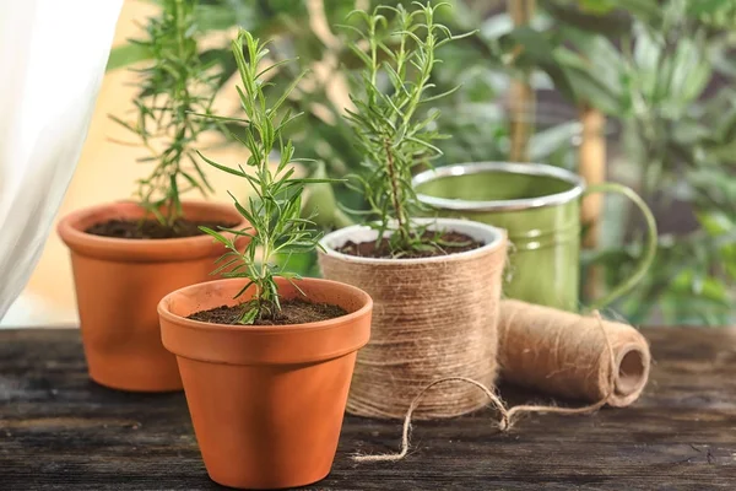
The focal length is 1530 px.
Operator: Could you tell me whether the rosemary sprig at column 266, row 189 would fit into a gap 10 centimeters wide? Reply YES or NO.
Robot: YES
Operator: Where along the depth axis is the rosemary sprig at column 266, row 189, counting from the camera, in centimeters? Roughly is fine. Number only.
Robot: 81
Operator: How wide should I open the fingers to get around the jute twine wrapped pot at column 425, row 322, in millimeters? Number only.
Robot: 118
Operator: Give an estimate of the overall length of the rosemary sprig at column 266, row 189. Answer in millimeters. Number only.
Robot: 150
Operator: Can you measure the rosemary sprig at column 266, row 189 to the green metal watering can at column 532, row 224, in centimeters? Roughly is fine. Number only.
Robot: 25
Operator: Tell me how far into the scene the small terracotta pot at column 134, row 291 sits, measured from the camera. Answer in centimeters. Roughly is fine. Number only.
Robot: 96
